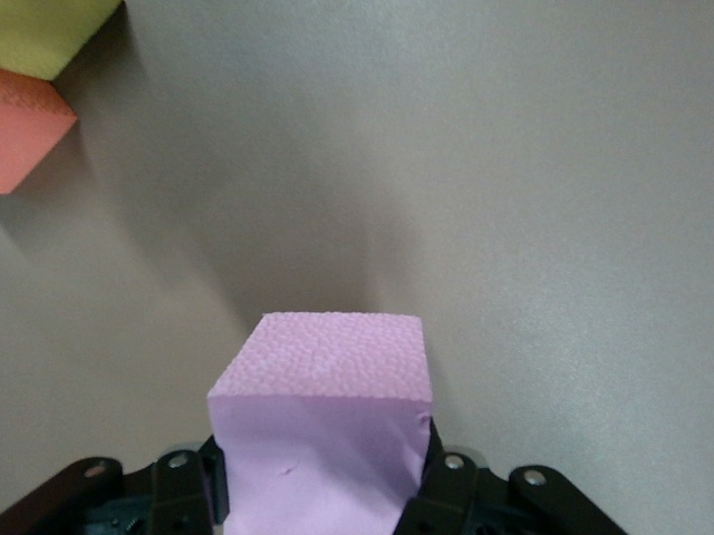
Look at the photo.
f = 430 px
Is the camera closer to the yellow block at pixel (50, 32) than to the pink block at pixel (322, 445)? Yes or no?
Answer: No
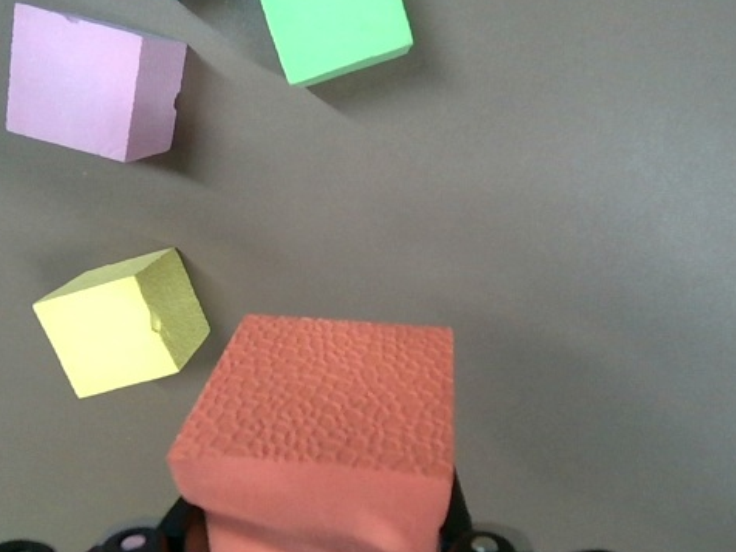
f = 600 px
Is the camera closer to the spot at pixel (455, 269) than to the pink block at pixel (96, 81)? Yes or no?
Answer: No
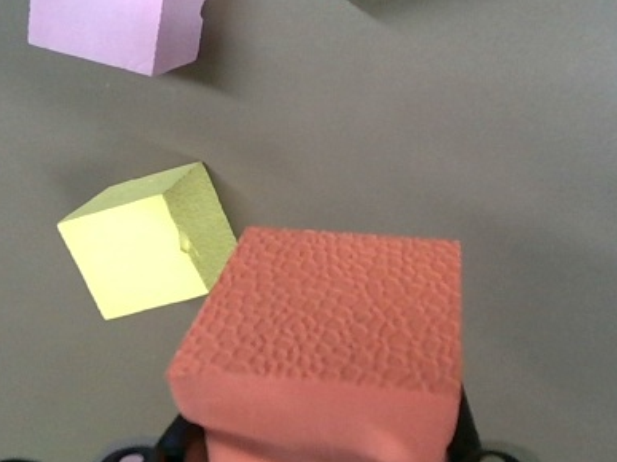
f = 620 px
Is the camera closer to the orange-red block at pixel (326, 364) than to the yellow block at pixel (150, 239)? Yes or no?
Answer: Yes
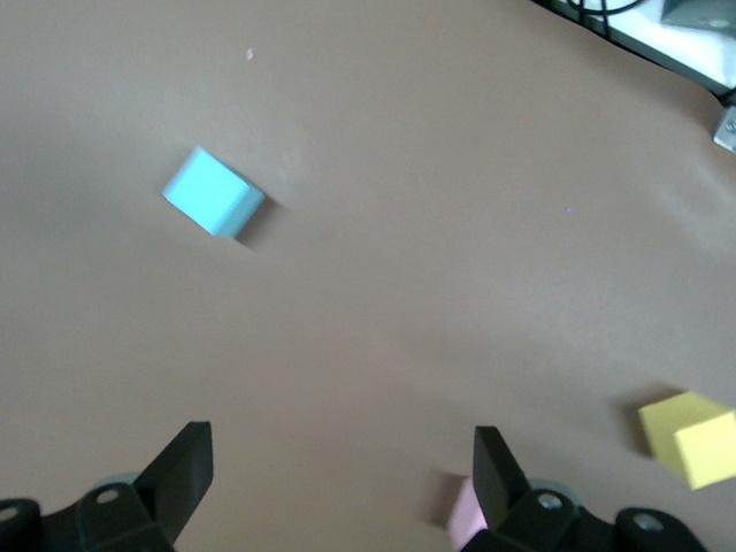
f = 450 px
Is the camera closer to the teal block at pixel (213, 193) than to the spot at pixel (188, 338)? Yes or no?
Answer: Yes
